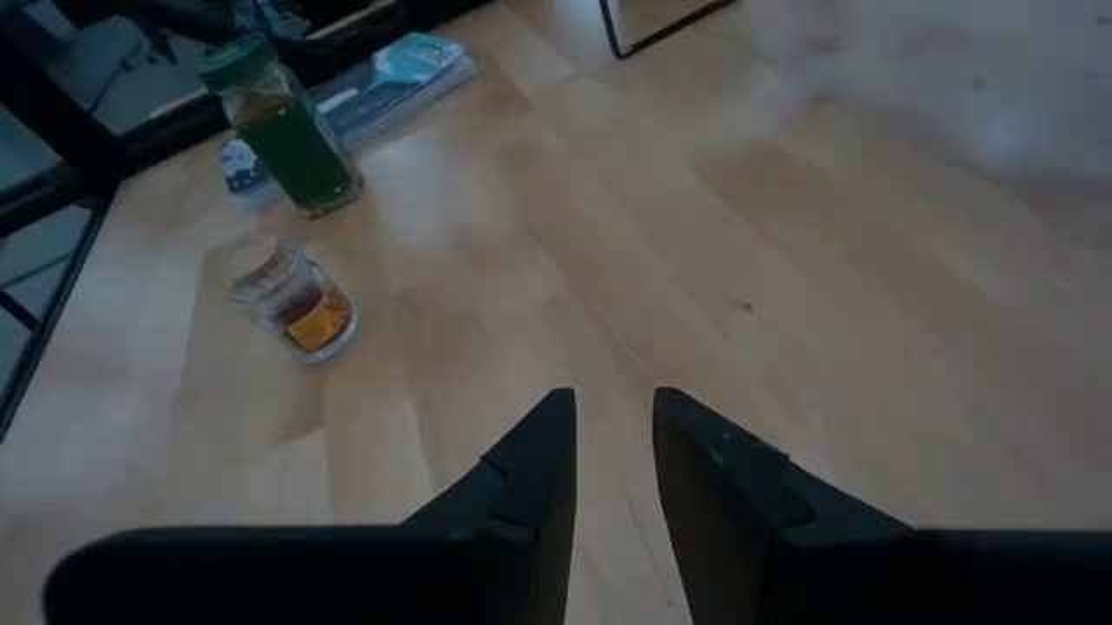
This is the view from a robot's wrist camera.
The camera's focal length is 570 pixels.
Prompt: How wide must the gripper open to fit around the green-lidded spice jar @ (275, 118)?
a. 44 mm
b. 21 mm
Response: a. 44 mm

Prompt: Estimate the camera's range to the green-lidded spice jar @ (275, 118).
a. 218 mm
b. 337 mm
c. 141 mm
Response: b. 337 mm

